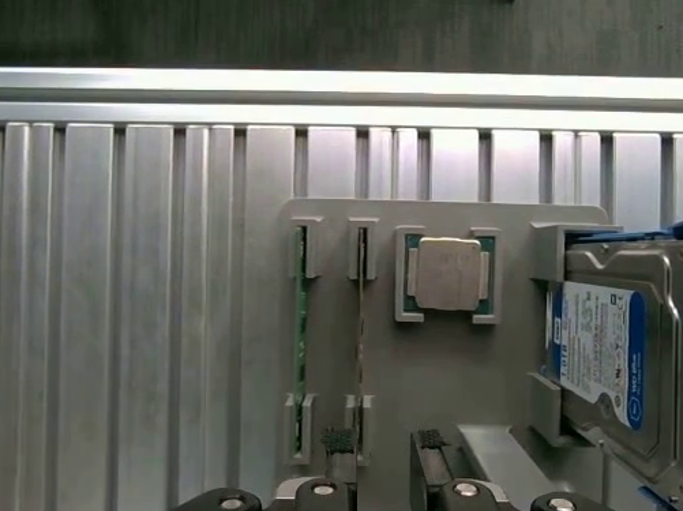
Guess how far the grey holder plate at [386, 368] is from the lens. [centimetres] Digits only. 33.9
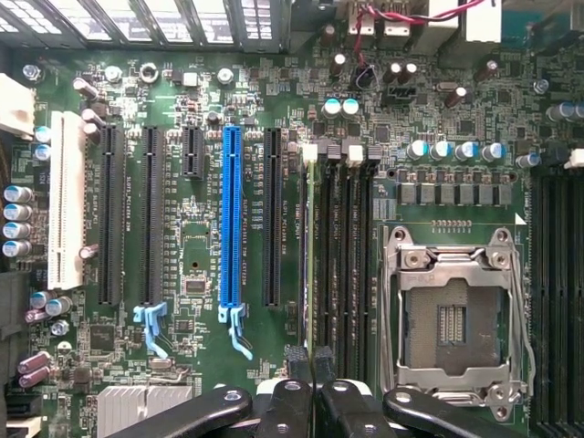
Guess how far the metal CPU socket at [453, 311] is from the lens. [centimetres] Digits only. 18.9
